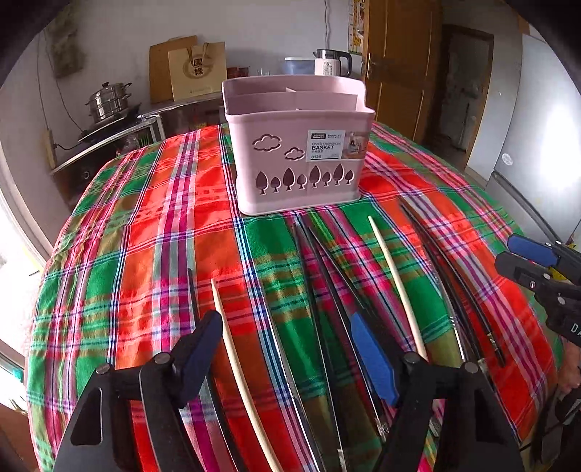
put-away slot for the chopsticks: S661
Question: How much farther than pixel <439, 378> is pixel <231, 113> from the camera?
Answer: 4.7 in

Question: Of the pale wooden chopstick at <236, 367> and the pink basket at <298, 145>, which is a longer way from the camera?
Answer: the pink basket

Question: Which is closer: pixel <214, 90>, pixel <113, 305>?
Answer: pixel <113, 305>

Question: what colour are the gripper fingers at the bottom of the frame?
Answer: Black

Question: Identify whichever of pixel <329, 249> and pixel <204, 409> lies farther from the camera.
Answer: pixel <329, 249>

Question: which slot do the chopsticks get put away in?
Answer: S661

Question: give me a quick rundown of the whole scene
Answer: A wrist or gripper camera looks over a table with a colourful plaid cloth, with several dark and pale chopsticks laid out and a plastic basket at the far end. Black gripper fingers show along the bottom, and another dark gripper pokes in from the right. Behind the table there's a pot on a stove, a kettle and an open wooden door.

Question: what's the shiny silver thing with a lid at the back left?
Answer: It's a metal cooking pot sitting on a stove.

